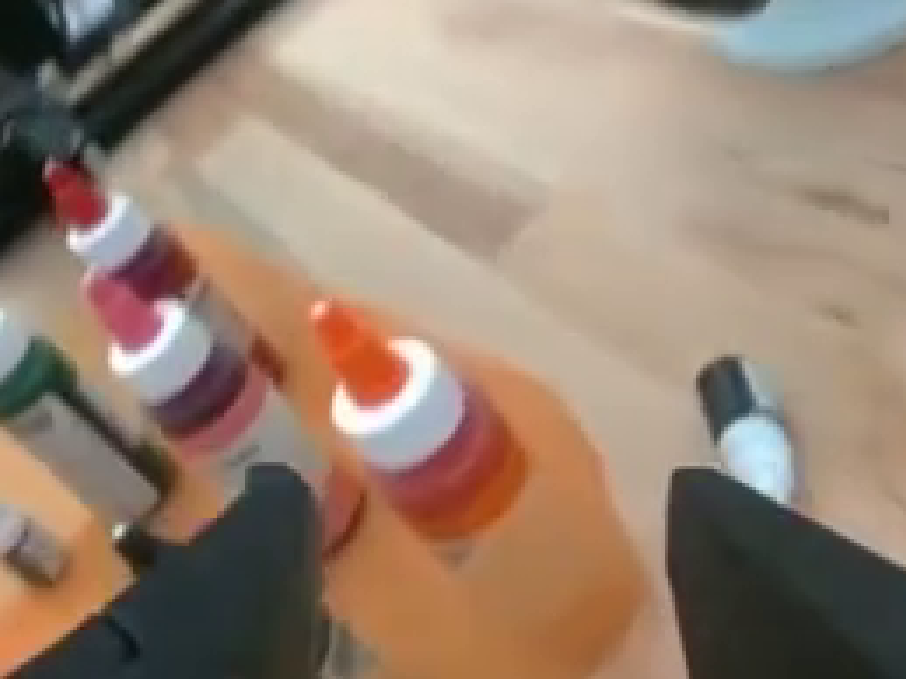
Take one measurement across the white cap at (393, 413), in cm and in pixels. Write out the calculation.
True size ≈ 2.6 cm
Edge pixels: (355, 445), (447, 369)
Size in pixels = √((447 − 355)² + (445 − 369)²) = 119 px
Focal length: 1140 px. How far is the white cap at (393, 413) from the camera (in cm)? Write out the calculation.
Distance from the camera = focal length × true size ÷ size in pixels = 1140 × 2.6 ÷ 119 = 24.9 cm
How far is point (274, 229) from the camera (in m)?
0.551
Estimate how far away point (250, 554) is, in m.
0.085
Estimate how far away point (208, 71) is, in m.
0.753
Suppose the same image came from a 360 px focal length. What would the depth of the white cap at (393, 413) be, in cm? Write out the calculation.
Distance from the camera = focal length × true size ÷ size in pixels = 360 × 2.6 ÷ 119 = 7.9 cm
